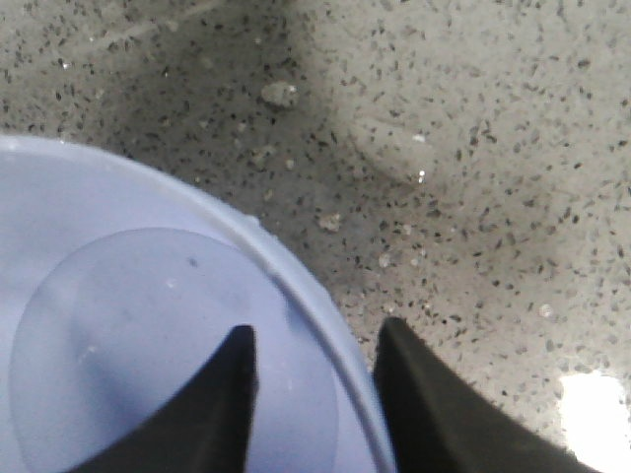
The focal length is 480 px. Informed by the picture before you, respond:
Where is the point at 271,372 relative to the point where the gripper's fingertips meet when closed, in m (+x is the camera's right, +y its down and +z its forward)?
(-0.015, 0.014, 0.032)

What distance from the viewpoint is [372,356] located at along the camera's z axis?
0.152 metres

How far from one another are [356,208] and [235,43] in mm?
66

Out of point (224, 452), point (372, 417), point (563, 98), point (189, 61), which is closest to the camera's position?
point (224, 452)

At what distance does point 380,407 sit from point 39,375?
0.394 ft

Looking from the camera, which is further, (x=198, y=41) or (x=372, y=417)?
(x=198, y=41)

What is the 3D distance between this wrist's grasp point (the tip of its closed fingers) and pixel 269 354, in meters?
0.036

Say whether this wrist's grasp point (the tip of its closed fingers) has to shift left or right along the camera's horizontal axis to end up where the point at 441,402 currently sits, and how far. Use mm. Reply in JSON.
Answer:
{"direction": "right", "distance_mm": 19}

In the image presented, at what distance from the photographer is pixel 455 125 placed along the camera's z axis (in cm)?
14.4

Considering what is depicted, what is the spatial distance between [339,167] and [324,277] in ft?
0.116

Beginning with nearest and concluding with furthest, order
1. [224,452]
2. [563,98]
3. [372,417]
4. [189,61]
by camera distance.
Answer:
[224,452]
[372,417]
[563,98]
[189,61]

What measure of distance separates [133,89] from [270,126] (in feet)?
0.161

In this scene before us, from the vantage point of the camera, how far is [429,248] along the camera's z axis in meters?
0.147

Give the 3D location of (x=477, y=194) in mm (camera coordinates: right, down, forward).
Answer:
(47, -9, 143)

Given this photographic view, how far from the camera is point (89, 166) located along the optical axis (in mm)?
136

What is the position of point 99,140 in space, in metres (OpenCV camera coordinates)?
(-0.075, -0.029, 0.165)

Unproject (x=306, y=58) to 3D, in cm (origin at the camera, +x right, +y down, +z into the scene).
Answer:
(-0.4, -5.2, 15.2)

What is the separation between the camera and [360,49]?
0.148 metres

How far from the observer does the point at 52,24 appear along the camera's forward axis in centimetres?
16.6

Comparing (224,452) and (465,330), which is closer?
(224,452)

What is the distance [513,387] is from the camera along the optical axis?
144mm

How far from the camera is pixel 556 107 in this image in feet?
0.454

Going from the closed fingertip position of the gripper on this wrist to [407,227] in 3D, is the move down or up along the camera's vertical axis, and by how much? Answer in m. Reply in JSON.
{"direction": "up", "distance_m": 0.032}

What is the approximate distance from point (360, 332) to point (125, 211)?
84mm

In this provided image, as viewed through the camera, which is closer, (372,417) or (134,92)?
(372,417)

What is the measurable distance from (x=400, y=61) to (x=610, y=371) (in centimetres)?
10.8

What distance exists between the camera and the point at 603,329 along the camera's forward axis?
138 mm
